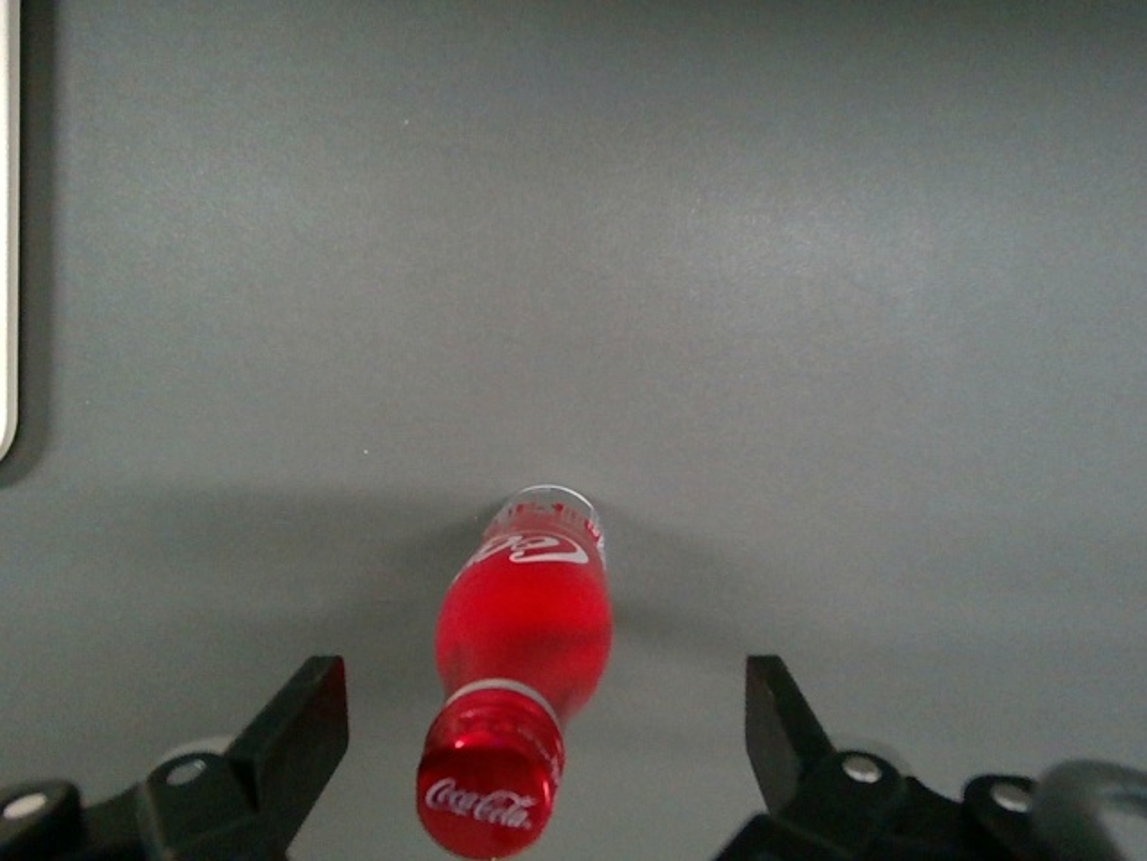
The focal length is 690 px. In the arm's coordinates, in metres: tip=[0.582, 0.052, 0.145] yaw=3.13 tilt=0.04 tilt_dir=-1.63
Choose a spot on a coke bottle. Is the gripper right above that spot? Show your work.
Coke bottle: at (520, 693)
Going straight down, the gripper lands at: (538, 668)
Error right in the picture ≈ -0.002 m
Error up in the picture ≈ 0.004 m
Picture right, in the arm's axes = (cos(yaw), sin(yaw)) = (cos(3.13), sin(3.13)) = (-1.000, 0.012)
Picture up, in the arm's axes = (-sin(yaw), cos(yaw)) = (-0.012, -1.000)
Move = error right × picture right + error up × picture up = -0.002 × (-1.000, 0.012) + 0.004 × (-0.012, -1.000) = (0.002, -0.004) m
New position = tip + move = (0.582, 0.052) + (0.002, -0.004) = (0.584, 0.048) m
Distance to move = √(0.002² + (-0.004)²) = 0.004 m
Lined up (within 0.02 m)? 0.004 < 0.02, so yes
